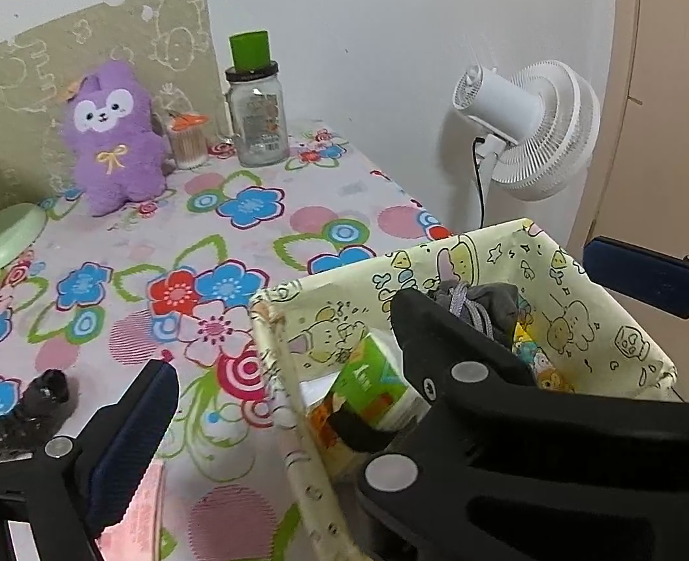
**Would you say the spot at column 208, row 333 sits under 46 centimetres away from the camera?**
Yes

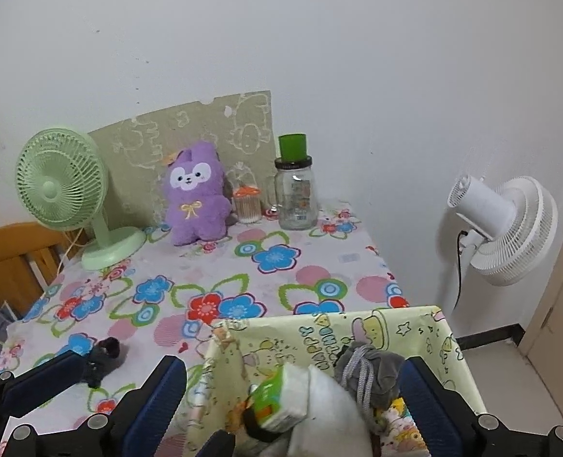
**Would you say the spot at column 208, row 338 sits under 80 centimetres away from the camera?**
Yes

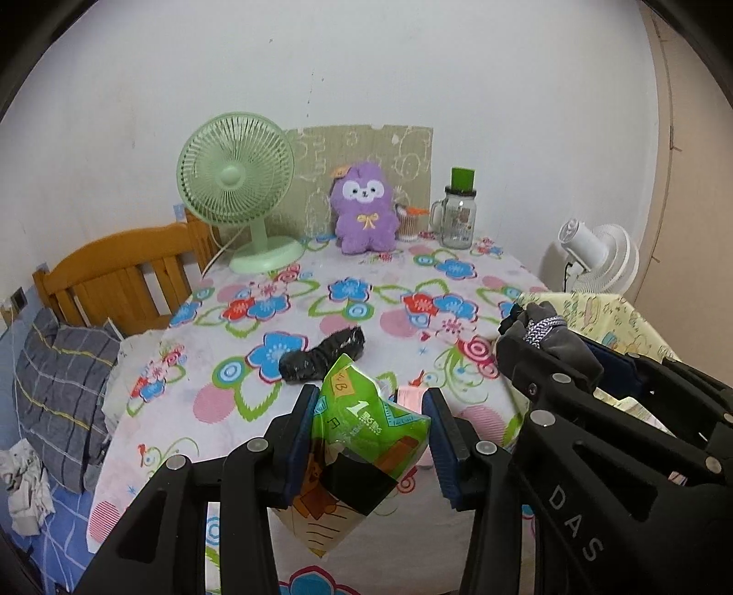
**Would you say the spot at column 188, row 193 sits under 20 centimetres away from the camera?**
No

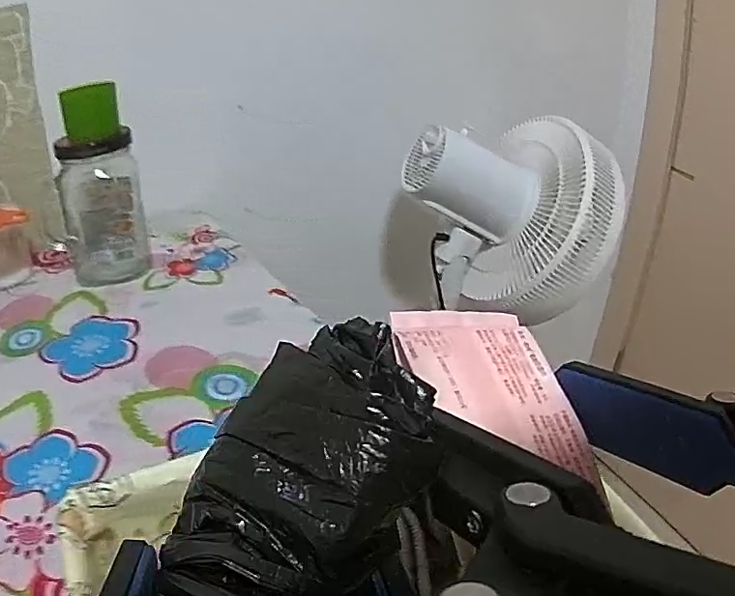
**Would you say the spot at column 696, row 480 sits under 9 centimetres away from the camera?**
No

